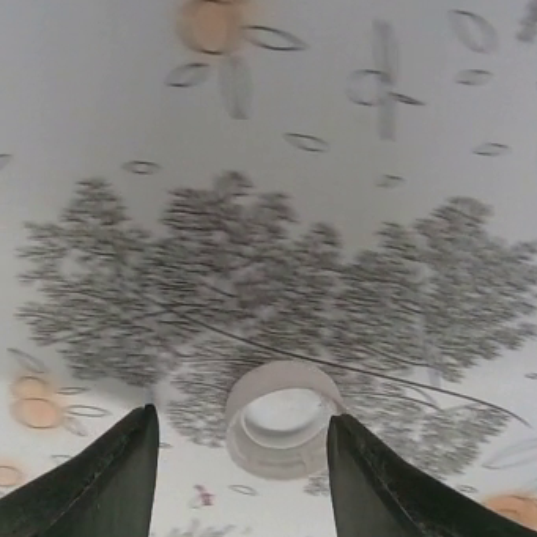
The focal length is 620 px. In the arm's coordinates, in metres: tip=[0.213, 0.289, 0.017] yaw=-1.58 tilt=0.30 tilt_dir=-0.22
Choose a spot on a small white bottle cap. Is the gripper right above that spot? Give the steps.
Small white bottle cap: pixel (282, 405)
Going straight down, the gripper lands at: (240, 406)
Error right in the image ≈ 0.011 m
Error up in the image ≈ -0.002 m
Image right, in the arm's axes = (cos(yaw), sin(yaw)) = (cos(-1.58), sin(-1.58)) = (-0.009, -1.000)
Image up, in the arm's axes = (-sin(yaw), cos(yaw)) = (1.000, -0.009)
Move = error right · image right + error up · image up = 0.011 · (-0.009, -1.000) + (-0.002) · (1.000, -0.009) = (-0.002, -0.011) m
Goal = tip + move = (0.213, 0.289) + (-0.002, -0.011) = (0.211, 0.278) m
Distance to move = √((-0.002)² + (-0.011)²) = 0.011 m
Lined up (within 0.02 m)? 0.011 < 0.02, so yes
